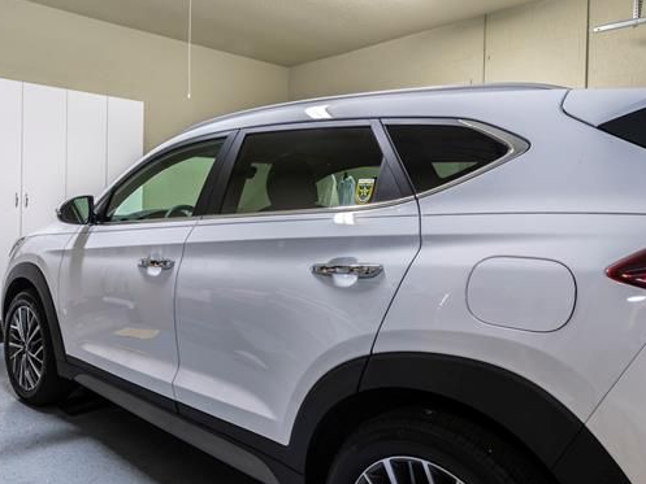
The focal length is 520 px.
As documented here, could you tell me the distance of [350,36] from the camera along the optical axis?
5865 millimetres

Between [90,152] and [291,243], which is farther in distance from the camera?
[90,152]

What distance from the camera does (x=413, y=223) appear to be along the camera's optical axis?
132 centimetres

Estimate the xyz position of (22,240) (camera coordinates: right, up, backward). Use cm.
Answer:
(-171, 1, -273)

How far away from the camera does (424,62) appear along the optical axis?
5774 mm

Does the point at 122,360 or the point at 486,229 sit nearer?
the point at 486,229

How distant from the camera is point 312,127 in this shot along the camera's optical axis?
1700 millimetres

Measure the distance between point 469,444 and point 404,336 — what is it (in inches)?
10.2

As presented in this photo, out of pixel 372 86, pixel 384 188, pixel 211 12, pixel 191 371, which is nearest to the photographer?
pixel 384 188

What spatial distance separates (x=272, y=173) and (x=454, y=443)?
1.01 m

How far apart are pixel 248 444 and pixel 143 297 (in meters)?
0.72

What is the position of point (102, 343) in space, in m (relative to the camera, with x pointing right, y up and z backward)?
(-0.98, -0.44, -2.17)

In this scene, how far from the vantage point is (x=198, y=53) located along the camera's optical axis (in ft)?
19.7

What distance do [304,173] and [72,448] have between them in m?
1.70

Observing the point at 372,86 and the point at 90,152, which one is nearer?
the point at 90,152

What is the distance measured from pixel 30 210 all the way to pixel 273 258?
348cm

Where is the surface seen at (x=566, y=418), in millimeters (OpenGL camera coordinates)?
(445, -332, -1059)

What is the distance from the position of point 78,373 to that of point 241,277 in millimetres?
1257

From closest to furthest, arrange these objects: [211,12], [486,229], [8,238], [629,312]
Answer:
1. [629,312]
2. [486,229]
3. [8,238]
4. [211,12]

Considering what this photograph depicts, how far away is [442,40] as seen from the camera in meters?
5.63

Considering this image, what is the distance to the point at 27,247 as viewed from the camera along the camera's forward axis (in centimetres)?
264

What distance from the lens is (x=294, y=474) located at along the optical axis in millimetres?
1493

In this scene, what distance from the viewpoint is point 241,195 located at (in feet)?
5.98
